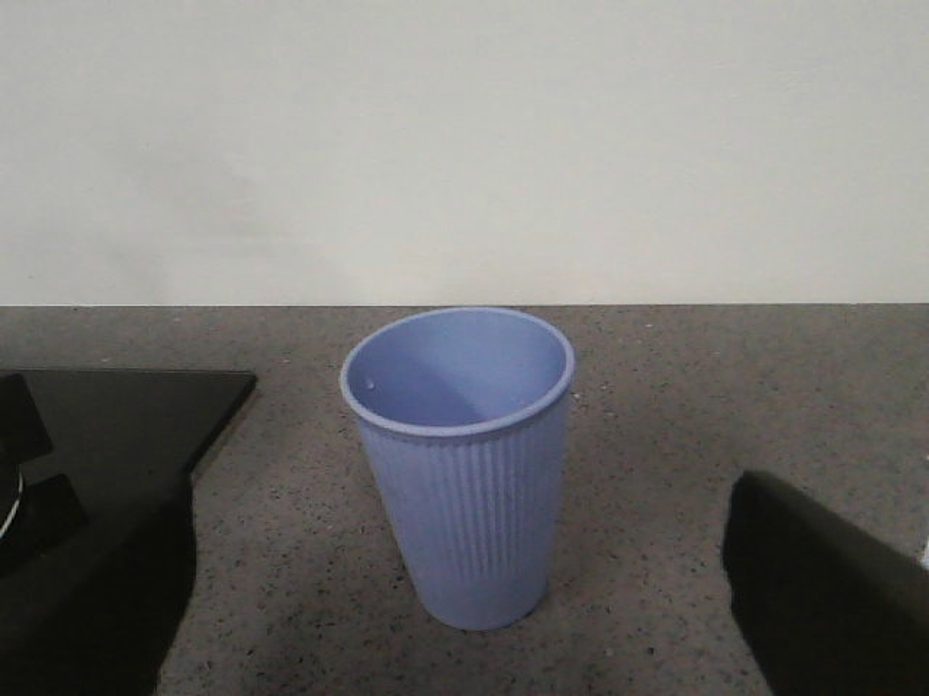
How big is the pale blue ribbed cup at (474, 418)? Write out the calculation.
Physical size ≈ 12.1 cm
Edge pixels: (435, 310), (539, 598)
Size in the image = √((539 - 435)² + (598 - 310)²) = 306 px
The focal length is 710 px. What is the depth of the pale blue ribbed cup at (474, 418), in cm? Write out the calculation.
Distance = focal length · physical size / size in the image = 710 · 12.1 / 306 = 28.1 cm
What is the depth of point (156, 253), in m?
0.551
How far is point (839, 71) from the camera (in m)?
0.426
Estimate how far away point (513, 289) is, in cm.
52.5
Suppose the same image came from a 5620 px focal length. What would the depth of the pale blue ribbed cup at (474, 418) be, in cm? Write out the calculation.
Distance = focal length · physical size / size in the image = 5620 · 12.1 / 306 = 222.2 cm
